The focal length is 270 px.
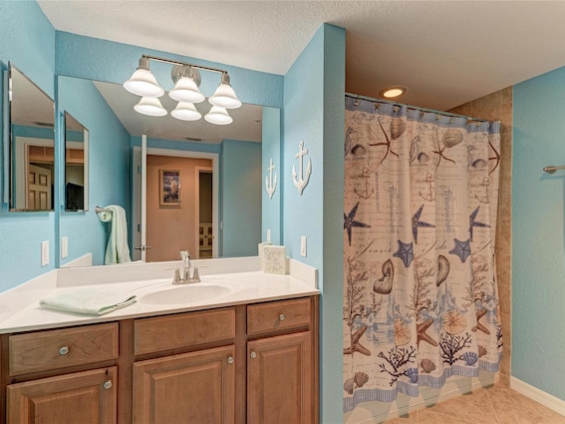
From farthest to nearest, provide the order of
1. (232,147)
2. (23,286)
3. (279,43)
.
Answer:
1. (232,147)
2. (279,43)
3. (23,286)

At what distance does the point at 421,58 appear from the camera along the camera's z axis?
68.7 inches

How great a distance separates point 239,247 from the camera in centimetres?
193

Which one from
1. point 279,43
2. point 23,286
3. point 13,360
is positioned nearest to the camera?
point 13,360

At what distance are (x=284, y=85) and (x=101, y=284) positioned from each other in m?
1.72

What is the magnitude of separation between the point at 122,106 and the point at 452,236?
2.36 m

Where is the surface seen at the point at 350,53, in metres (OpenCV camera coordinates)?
(0.43, -1.00, 1.72)

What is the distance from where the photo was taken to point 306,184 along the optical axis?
1.59 m

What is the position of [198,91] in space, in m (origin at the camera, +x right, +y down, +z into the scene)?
(-0.50, -0.72, 1.65)

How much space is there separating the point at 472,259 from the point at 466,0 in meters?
1.64

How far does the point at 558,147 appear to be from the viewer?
1829 mm

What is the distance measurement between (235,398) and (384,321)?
3.21 feet

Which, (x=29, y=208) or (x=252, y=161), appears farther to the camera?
(x=252, y=161)

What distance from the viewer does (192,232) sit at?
1835 mm

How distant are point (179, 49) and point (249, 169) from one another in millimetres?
839

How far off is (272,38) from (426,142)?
3.94 ft

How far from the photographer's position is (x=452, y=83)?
6.77ft

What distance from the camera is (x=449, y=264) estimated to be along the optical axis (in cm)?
194

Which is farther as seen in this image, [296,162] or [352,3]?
[296,162]

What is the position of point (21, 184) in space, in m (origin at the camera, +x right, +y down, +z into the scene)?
(-1.12, -0.12, 1.20)

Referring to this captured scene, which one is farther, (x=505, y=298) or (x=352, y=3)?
(x=505, y=298)

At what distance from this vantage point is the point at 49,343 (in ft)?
3.42

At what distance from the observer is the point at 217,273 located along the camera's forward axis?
1.85 meters
